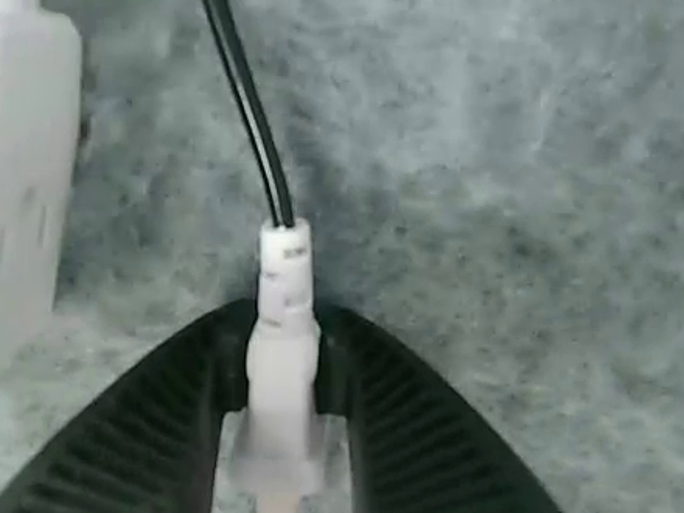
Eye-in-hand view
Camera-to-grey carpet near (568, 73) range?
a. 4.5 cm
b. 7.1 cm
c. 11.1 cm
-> c
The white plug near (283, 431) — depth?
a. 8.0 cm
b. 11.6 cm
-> b
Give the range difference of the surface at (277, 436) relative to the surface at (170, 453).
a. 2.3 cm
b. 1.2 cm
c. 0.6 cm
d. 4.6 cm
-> a
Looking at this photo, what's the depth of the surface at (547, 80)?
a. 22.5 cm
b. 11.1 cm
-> b
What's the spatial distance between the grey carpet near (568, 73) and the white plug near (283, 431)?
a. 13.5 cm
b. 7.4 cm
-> b
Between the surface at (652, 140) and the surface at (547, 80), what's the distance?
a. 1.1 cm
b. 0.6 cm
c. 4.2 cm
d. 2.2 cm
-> d
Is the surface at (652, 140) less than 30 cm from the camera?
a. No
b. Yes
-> b
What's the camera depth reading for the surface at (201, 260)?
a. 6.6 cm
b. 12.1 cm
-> b
